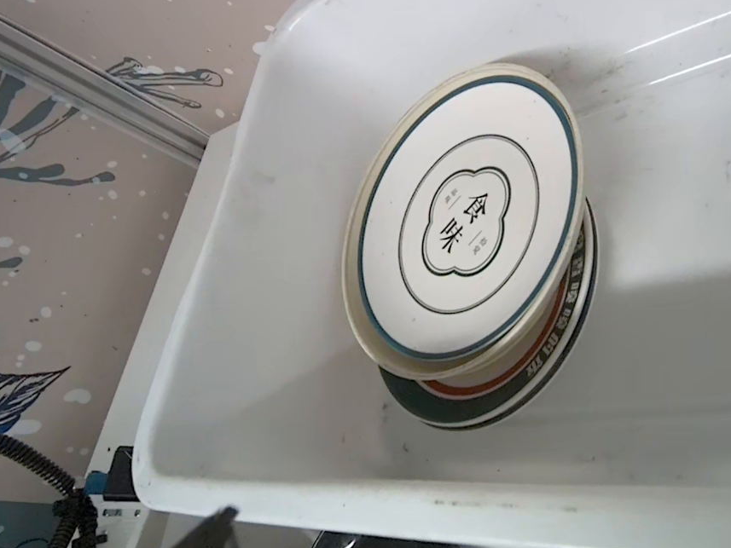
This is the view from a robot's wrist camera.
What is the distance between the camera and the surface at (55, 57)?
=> It's 33.1 inches away.
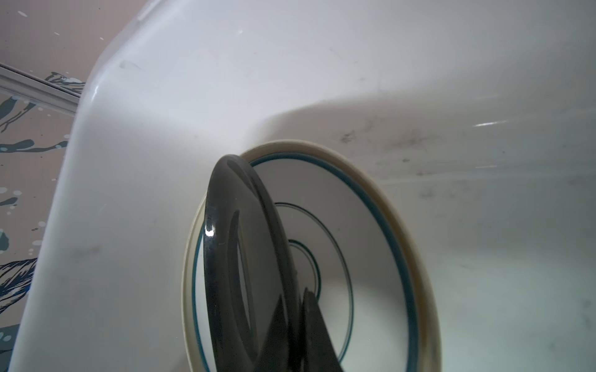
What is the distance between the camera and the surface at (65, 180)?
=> It's 5.6 inches away.
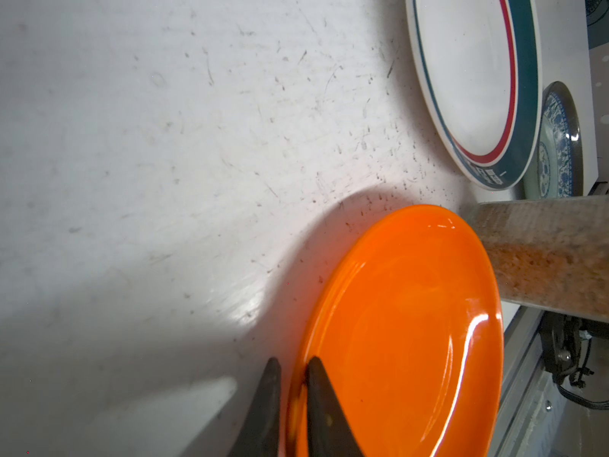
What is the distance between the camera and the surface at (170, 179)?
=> It's 2.9 inches away.
